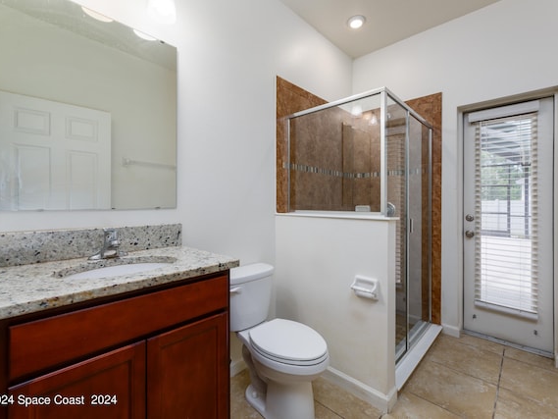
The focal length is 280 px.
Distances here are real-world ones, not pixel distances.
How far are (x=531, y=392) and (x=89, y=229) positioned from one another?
8.63 ft

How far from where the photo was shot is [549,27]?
188cm

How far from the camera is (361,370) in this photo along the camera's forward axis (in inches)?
65.8

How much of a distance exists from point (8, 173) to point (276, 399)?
1.61m

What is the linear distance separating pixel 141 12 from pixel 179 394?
5.91ft

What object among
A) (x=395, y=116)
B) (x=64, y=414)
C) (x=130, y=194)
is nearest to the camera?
(x=64, y=414)

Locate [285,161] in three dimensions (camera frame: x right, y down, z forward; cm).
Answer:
(6, -38, 220)

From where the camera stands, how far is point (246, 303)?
64.4 inches

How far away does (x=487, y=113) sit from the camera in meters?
2.23

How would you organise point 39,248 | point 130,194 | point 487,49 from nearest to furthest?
point 39,248 < point 130,194 < point 487,49

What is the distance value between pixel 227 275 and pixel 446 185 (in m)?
2.10

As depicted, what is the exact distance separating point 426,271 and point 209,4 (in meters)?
2.58

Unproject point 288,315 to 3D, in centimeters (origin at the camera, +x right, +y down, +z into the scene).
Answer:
(8, 80, 210)

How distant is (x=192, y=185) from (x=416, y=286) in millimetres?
1868

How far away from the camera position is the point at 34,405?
2.52 ft

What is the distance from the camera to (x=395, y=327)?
1.70 meters

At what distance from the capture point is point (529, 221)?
207cm

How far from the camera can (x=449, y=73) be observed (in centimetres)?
233

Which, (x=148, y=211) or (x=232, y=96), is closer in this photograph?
(x=148, y=211)

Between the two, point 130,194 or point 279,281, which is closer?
point 130,194

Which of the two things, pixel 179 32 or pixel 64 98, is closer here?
pixel 64 98

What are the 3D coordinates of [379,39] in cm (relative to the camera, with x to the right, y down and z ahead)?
(96, -161, 259)

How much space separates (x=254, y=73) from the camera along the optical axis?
1.99 m
